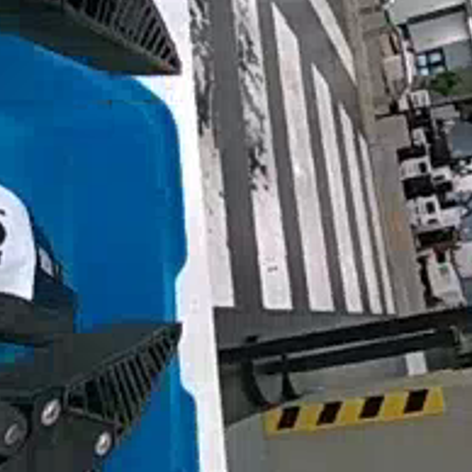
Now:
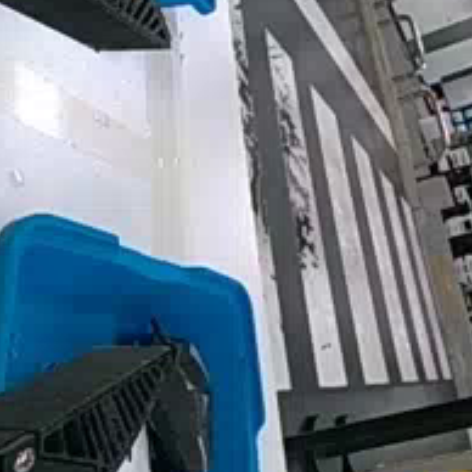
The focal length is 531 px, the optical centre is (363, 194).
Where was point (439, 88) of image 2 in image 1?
[405, 29]
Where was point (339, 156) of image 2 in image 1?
[298, 80]
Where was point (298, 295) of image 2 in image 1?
[246, 215]
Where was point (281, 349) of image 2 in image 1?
[225, 266]
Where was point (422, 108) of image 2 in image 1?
[386, 46]
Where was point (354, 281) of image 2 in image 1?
[305, 208]
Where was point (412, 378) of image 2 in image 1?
[357, 308]
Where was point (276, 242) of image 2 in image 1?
[226, 158]
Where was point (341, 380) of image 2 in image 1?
[286, 304]
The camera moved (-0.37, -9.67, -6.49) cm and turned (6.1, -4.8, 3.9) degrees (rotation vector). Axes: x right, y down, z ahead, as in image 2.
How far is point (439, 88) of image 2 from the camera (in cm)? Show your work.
Match in image 1: (405, 29)
Lens distortion: small
Without the rotation = (405, 29) rotated by (-6.1, 4.8, -3.9) degrees = (439, 84)
Disparity in y = 84 − 88 = -4 px, too small to triangulate
Depth by eye ≈ 813.8 cm
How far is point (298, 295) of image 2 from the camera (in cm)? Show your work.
Match in image 1: (246, 215)
Lens distortion: small
Without the rotation = (246, 215) rotated by (-6.1, 4.8, -3.9) degrees = (295, 278)
Disparity in y = 278 − 295 = -17 px
Pixels from centre = 278 − 194 = 84 px
Depth = (focal length × move down − pixels from centre × move ahead) ÷ disparity = (531 × (-9.67) − 84 × (-6.49)) ÷ (-17) = (-5134.77 − (-545.16)) ÷ (-17) = -4589.61 ÷ (-17) = 270.0 cm
